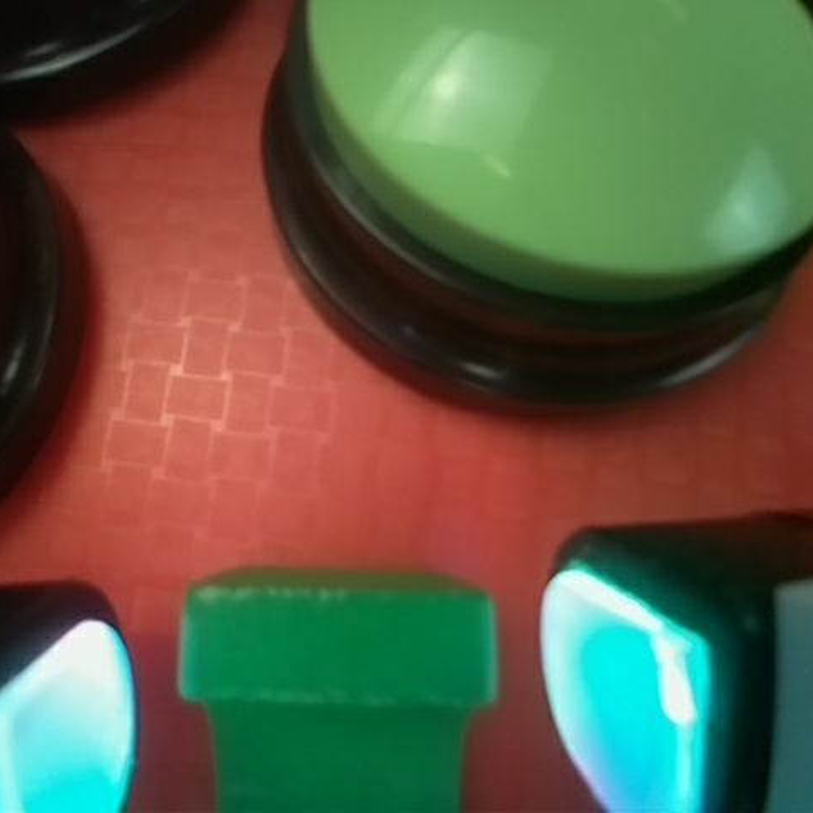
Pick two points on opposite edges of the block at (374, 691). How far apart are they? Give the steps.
Real span ≈ 2.9 cm
Opposite edges: (180, 691), (497, 691)
Span in the image = 497 - 180 = 317 px
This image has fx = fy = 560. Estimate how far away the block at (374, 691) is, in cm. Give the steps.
Distance = focal length · real span / span in the image = 560 · 2.9 / 317 = 5.1 cm
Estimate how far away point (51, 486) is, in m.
0.083
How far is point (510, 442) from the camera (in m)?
0.084
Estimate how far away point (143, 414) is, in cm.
8.6
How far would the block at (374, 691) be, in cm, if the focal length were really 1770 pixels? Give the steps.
Distance = focal length · real span / span in the image = 1770 · 2.9 / 317 = 16.2 cm
